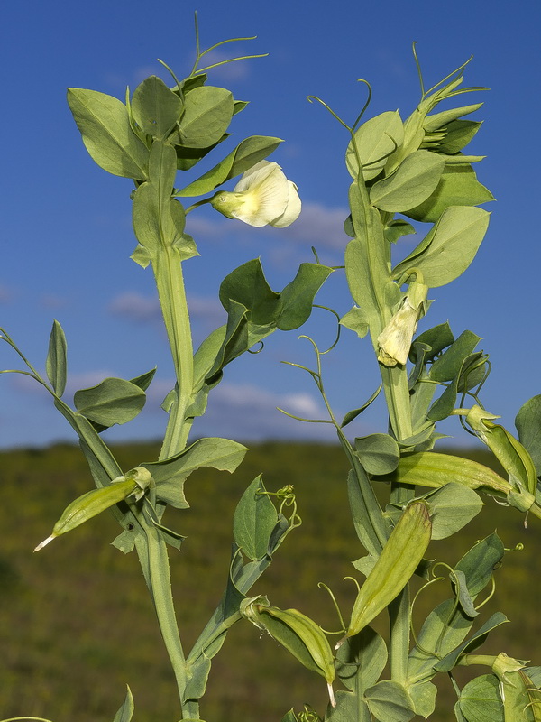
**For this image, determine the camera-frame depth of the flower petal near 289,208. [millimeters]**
Approximately 331 millimetres.

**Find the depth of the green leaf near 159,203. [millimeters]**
309 millimetres or so.

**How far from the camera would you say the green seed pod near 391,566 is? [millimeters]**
Depth: 289 millimetres.

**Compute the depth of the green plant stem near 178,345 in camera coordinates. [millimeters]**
Around 314 millimetres.

